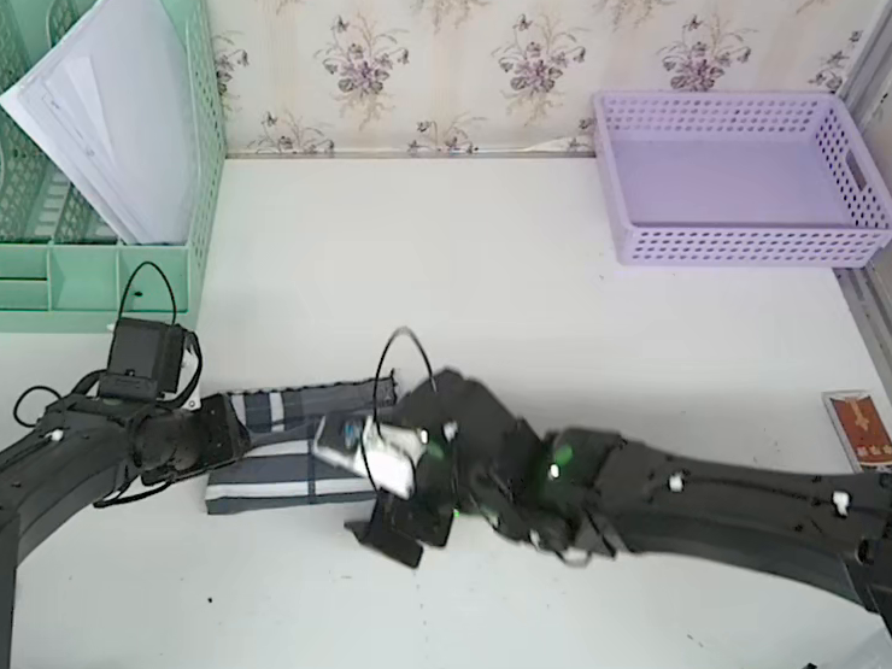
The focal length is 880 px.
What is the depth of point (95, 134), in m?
0.97
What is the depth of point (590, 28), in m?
1.14
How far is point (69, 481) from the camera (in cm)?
58.3
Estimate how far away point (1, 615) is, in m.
0.47
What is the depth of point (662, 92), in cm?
120.6
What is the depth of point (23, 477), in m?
0.54
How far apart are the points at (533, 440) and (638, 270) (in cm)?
50.0
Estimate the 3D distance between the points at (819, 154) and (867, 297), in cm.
21.6
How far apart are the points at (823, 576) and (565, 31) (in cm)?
79.8
